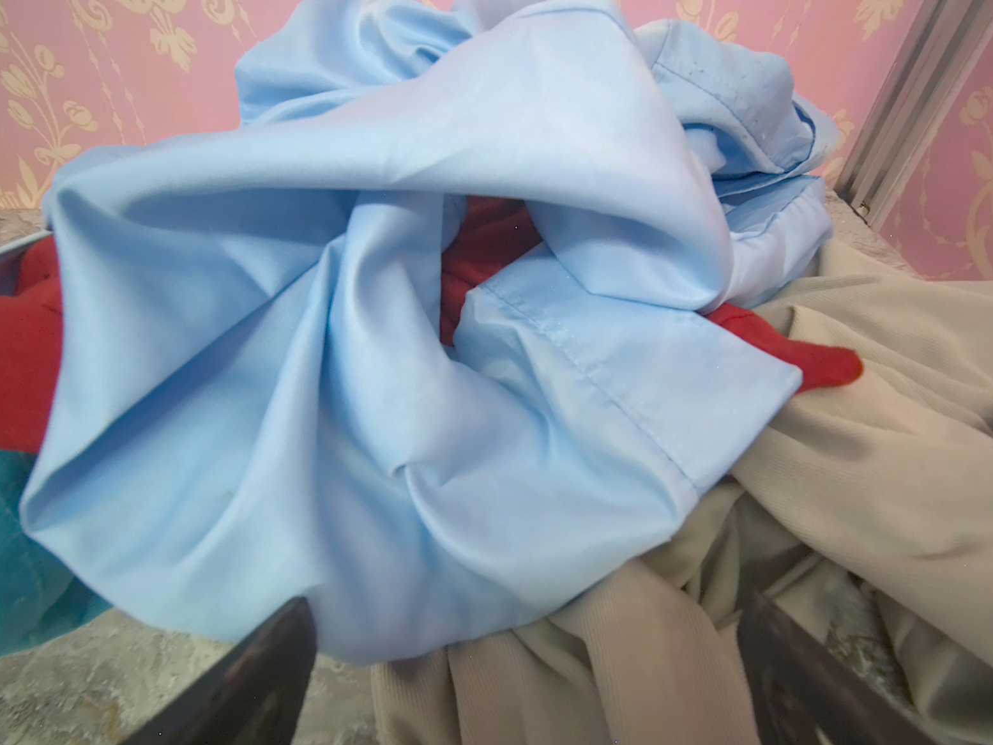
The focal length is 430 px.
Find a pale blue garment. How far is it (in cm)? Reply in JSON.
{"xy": [278, 451], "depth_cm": 10.0}
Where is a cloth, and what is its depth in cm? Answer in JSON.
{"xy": [938, 477], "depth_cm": 11.9}
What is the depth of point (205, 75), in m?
0.362
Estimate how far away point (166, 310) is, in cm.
10.8
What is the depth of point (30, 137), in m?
0.399
